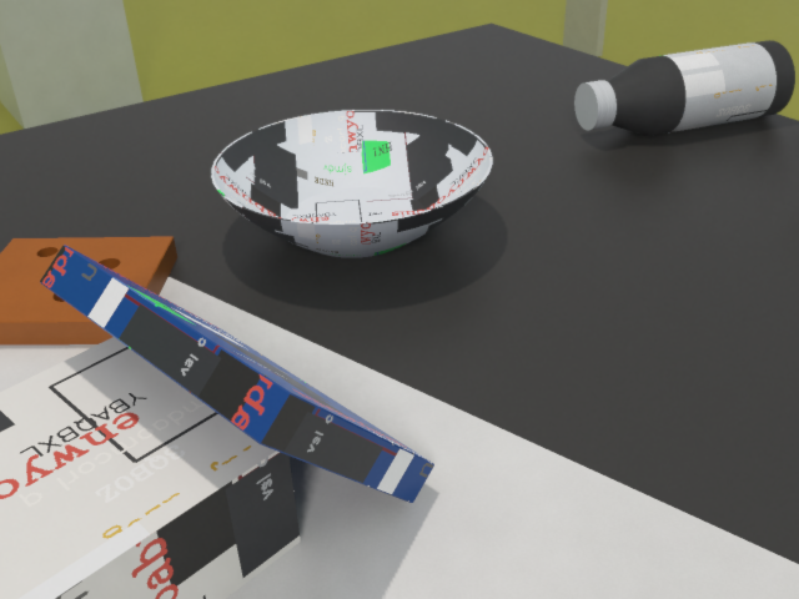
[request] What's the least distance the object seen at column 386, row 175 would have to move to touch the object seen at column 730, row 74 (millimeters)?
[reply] 106 millimetres
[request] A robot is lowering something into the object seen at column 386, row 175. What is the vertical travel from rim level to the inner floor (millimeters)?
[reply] 35 millimetres
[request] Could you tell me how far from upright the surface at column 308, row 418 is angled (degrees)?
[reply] 0°
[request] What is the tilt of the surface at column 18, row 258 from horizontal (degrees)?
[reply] 0°
